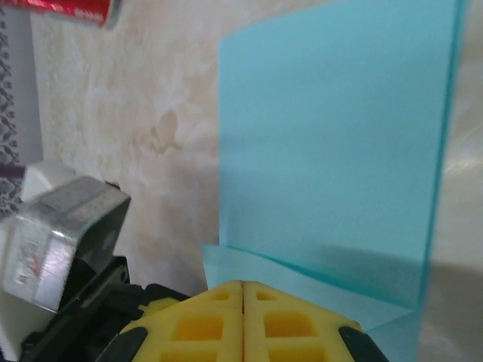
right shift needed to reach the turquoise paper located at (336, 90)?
yes
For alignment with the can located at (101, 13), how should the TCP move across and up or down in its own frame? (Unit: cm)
left: 11.3 cm, up: 9.4 cm
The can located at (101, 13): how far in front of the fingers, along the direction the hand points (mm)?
206 mm
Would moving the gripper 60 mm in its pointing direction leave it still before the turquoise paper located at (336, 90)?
no
